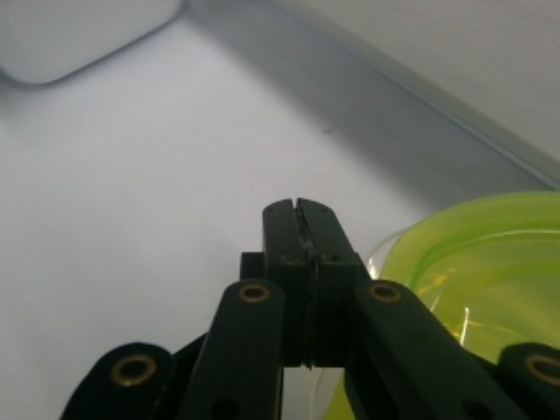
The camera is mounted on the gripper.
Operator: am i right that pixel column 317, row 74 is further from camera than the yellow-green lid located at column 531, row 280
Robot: yes
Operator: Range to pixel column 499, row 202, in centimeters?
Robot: 13.2 cm
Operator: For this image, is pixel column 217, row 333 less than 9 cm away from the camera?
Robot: yes
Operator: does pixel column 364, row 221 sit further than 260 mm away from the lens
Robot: no
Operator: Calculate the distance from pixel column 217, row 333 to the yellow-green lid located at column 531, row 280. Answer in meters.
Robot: 0.113 m
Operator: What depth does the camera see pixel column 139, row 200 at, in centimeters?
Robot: 17.7 cm
